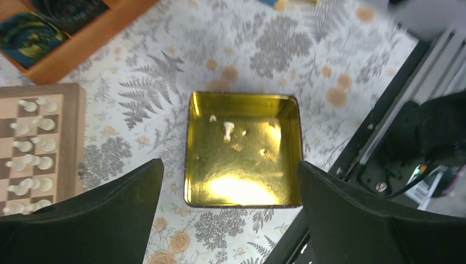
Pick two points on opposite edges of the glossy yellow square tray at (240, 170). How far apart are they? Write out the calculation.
Actual size: about 17.6 cm
Edges: (242, 206), (245, 94)
Size in the image = sqrt((245 - 242)^2 + (206 - 94)^2) = 112 px
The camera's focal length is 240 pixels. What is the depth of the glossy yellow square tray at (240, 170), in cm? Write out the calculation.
Depth = focal length * actual size / size in the image = 240 * 17.6 / 112 = 37.7 cm
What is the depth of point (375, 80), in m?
0.46
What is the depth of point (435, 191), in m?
0.40
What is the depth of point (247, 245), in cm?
35.6
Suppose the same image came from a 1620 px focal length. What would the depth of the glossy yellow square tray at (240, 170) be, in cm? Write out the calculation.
Depth = focal length * actual size / size in the image = 1620 * 17.6 / 112 = 254.6 cm
